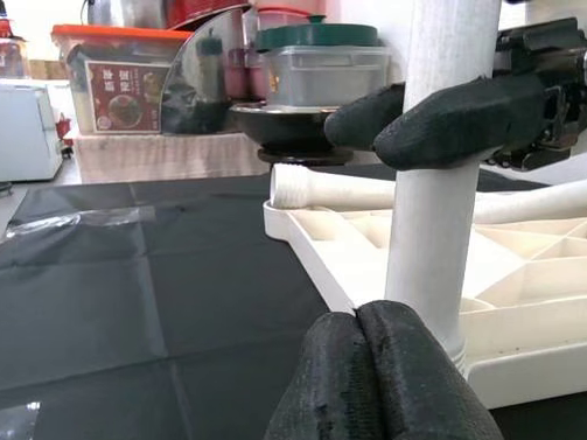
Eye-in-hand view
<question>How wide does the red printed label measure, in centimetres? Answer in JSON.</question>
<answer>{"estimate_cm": 15.7}</answer>
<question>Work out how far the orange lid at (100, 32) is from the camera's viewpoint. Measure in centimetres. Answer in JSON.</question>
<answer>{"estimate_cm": 110.4}</answer>
